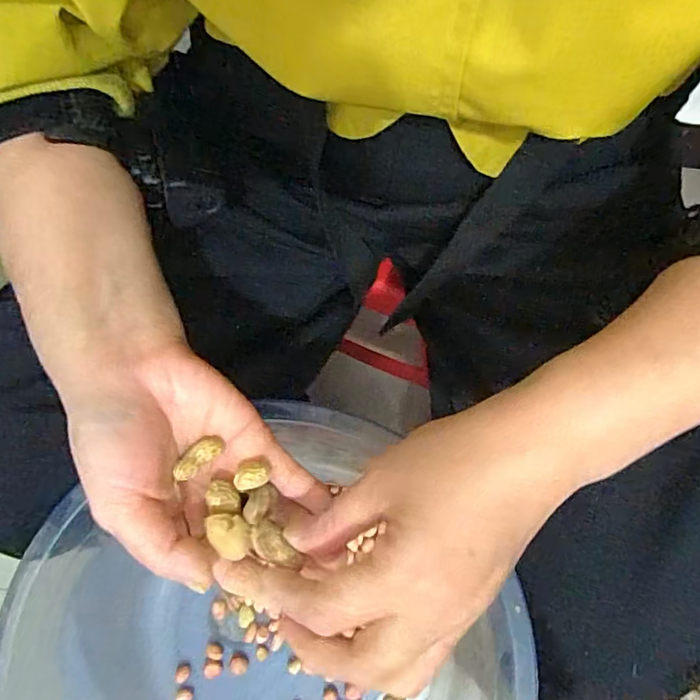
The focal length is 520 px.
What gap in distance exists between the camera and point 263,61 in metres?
0.211

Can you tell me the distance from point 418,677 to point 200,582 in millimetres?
93

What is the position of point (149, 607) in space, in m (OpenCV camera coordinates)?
(-0.154, 0.200, 0.400)

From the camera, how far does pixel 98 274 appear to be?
0.239 meters

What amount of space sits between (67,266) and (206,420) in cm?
8.8

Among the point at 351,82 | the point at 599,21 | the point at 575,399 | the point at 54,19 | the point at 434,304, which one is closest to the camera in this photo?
the point at 599,21

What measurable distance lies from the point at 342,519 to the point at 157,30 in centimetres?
23.6

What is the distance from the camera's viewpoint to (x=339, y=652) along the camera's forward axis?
0.187 m

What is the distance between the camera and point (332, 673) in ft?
0.607

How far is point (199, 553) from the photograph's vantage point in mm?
214

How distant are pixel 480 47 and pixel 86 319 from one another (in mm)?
186

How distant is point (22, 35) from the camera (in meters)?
0.229

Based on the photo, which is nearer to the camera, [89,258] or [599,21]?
[599,21]

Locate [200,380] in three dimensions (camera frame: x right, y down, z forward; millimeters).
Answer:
(-67, 15, 241)

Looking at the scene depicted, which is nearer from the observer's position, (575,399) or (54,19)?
(575,399)

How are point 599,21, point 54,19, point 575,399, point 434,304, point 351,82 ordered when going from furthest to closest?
point 434,304
point 54,19
point 351,82
point 575,399
point 599,21

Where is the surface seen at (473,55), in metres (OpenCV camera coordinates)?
(0.041, -0.096, 0.180)

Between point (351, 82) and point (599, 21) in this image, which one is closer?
point (599, 21)

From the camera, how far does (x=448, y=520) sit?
0.174 metres

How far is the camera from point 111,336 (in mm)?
233

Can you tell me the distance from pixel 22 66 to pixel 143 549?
20.2 centimetres

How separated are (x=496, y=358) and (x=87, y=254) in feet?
0.810

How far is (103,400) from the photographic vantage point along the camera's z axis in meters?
0.218
